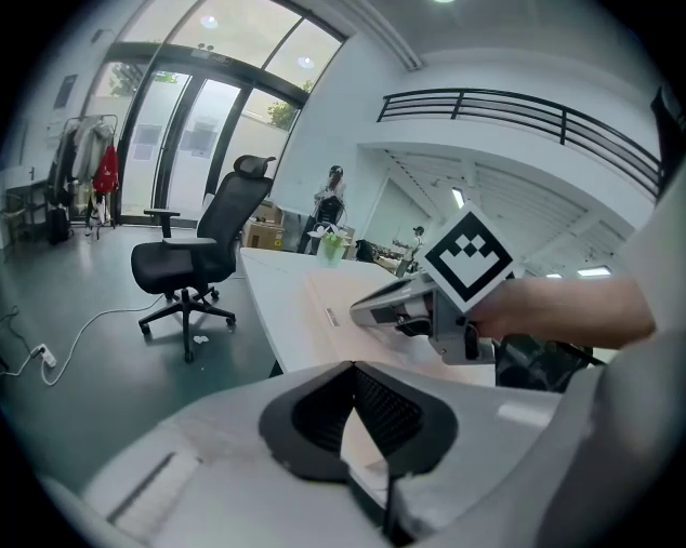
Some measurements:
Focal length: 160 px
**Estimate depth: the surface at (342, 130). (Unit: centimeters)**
The surface at (342, 130) is at a depth of 239.4 centimeters.

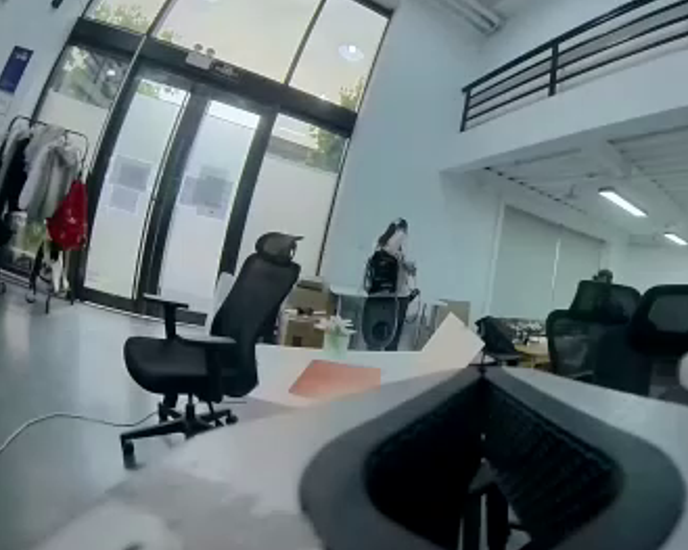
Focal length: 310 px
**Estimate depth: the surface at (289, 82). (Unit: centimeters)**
The surface at (289, 82) is at a depth of 337.9 centimeters.

